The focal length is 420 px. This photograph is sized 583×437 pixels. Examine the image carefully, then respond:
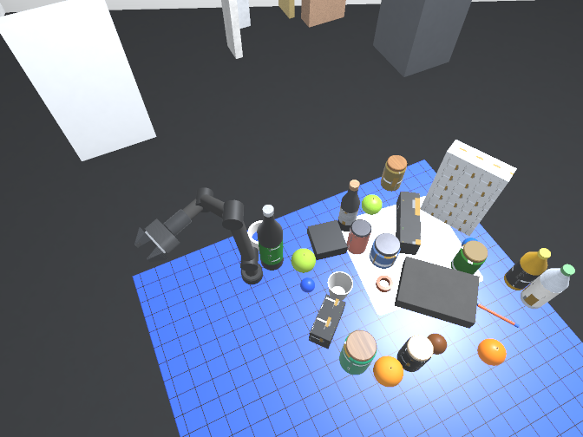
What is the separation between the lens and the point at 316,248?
4.446 feet

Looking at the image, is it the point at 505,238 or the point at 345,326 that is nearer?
the point at 345,326

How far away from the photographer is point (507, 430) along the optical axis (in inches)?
43.82

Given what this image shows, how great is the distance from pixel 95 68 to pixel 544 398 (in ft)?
8.348

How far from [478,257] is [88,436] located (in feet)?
6.087

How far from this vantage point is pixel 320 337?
45.99 inches

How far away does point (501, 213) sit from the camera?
258.8 centimetres

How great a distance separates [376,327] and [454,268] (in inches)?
12.70

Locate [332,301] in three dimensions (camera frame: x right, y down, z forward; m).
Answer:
(0.120, 0.242, 1.222)

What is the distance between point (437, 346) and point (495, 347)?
0.154 meters

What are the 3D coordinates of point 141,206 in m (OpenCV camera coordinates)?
(-0.941, -0.073, 2.606)

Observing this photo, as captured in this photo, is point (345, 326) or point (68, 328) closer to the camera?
point (345, 326)

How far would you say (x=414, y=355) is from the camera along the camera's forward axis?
1.092 m

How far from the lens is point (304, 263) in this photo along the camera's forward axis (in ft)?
4.269

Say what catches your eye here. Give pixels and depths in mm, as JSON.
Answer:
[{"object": "box", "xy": [438, 292], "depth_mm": 1272}, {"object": "jar", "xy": [357, 352], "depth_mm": 1068}, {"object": "bottle", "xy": [349, 206], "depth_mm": 1321}]

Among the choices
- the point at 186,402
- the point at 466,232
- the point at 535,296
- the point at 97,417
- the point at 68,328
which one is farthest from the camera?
the point at 68,328

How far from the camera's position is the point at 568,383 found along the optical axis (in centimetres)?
117.8

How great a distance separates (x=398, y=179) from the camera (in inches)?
57.85
